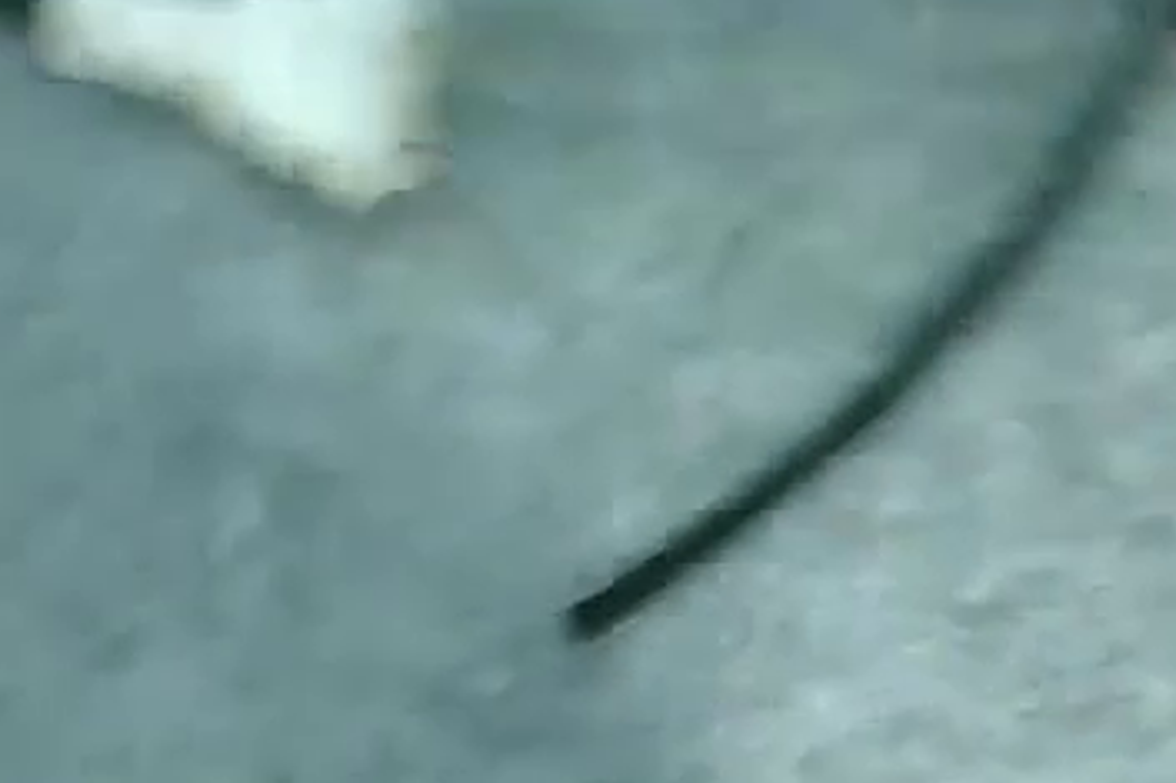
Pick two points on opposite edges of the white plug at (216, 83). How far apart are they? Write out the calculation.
True span ≈ 4.2 cm
Opposite edges: (69, 77), (438, 94)
Span in pixels = √((438 − 69)² + (94 − 77)²) = 369 px
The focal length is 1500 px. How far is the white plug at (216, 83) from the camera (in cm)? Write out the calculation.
Depth = focal length × true span ÷ span in pixels = 1500 × 4.2 ÷ 369 = 17.1 cm
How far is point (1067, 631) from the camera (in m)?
0.199
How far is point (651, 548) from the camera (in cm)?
19.5
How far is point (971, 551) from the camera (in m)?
0.195
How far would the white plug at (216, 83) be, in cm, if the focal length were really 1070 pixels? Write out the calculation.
Depth = focal length × true span ÷ span in pixels = 1070 × 4.2 ÷ 369 = 12.2 cm
